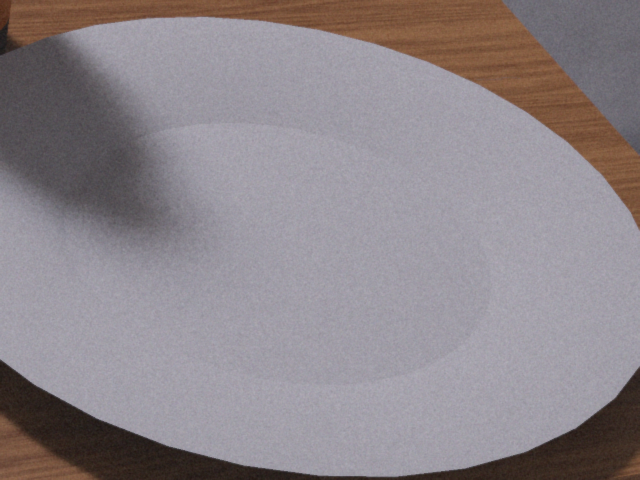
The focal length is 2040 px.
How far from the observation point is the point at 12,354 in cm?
54.9

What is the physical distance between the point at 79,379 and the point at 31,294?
4.1 cm

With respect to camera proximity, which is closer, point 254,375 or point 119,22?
point 254,375

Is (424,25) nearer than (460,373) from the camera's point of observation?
No

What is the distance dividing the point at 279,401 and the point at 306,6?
24.2 cm

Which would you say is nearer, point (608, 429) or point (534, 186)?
point (608, 429)

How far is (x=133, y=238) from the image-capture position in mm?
619

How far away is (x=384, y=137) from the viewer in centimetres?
68.7

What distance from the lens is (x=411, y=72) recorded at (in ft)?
2.329

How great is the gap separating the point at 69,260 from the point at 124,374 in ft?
0.200

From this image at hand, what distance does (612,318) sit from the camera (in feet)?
2.017

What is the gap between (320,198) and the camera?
0.655 meters

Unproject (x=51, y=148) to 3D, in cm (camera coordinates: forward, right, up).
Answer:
(64.3, -8.4, 2.9)

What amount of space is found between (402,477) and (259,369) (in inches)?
2.07

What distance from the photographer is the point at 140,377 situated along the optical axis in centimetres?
55.7

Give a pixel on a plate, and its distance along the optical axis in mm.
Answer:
[303, 250], 630 mm

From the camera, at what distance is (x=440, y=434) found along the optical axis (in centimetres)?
55.7

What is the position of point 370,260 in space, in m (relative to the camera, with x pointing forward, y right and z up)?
(0.633, 0.016, -0.006)
